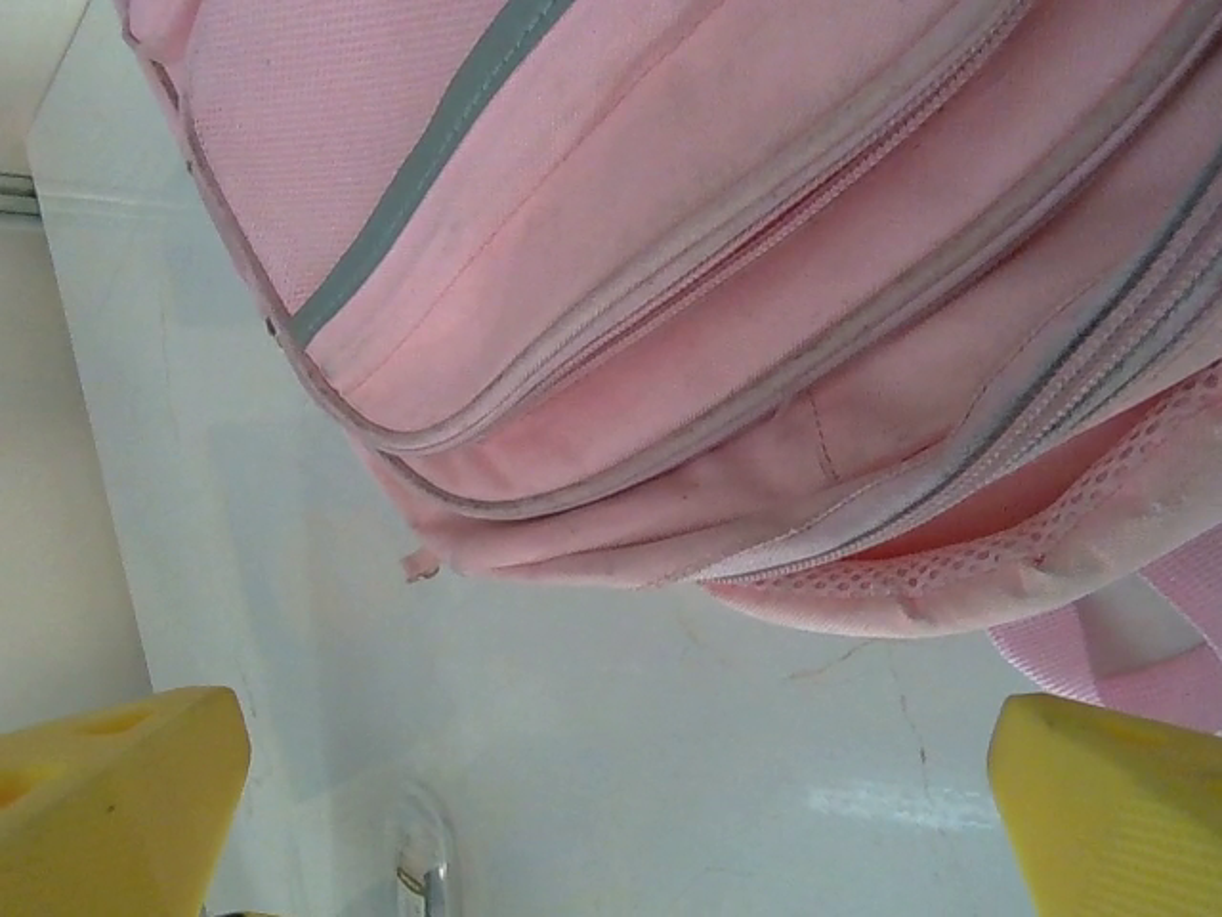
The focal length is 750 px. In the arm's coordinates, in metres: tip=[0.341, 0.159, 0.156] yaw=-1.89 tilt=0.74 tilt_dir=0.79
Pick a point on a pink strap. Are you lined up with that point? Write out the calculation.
Pink strap: pixel (1177, 688)
Spot straight below the gripper: (861, 574)
Offset right in the image ≈ 0.053 m
Offset up in the image ≈ -0.031 m
Image right, in the arm's axes = (cos(yaw), sin(yaw)) = (cos(-1.89), sin(-1.89)) = (-0.314, -0.949)
Image up, in the arm's axes = (-sin(yaw), cos(yaw)) = (0.949, -0.314)
Move = offset right * image right + offset up * image up = 0.053 * (-0.314, -0.949) + (-0.031) * (0.949, -0.314) = (-0.046, -0.041) m
New position = tip + move = (0.341, 0.159) + (-0.046, -0.041) = (0.295, 0.118) m
Length of the move = sqrt((-0.046)^2 + (-0.041)^2) = 0.062 m
Lined up (within 0.02 m)? 0.062 >= 0.02, so no
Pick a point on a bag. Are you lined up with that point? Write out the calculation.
Bag: pixel (808, 310)
Spot straight below the gripper: (861, 574)
Offset right in the image ≈ -0.013 m
Offset up in the image ≈ 0.054 m
Image right, in the arm's axes = (cos(yaw), sin(yaw)) = (cos(-1.89), sin(-1.89)) = (-0.314, -0.949)
Image up, in the arm's axes = (-sin(yaw), cos(yaw)) = (0.949, -0.314)
Move = offset right * image right + offset up * image up = -0.013 * (-0.314, -0.949) + 0.054 * (0.949, -0.314) = (0.055, -0.005) m
New position = tip + move = (0.341, 0.159) + (0.055, -0.005) = (0.396, 0.154) m
Length of the move = sqrt(0.055^2 + (-0.005)^2) = 0.055 m
Lined up (within 0.02 m)? 0.055 >= 0.02, so no
